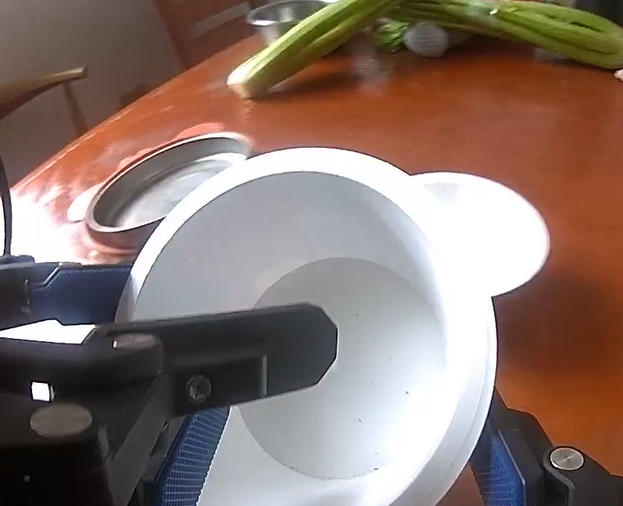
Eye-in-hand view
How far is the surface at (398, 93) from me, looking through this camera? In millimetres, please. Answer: 518 mm
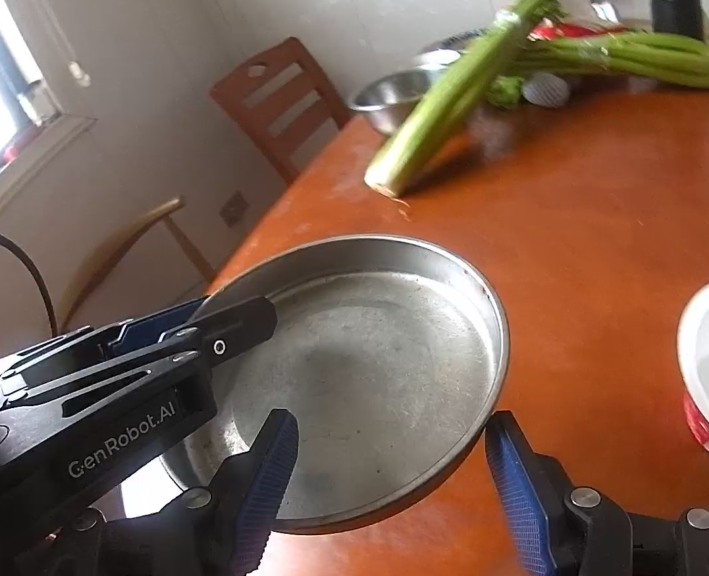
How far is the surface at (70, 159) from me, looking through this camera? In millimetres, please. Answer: 822 mm
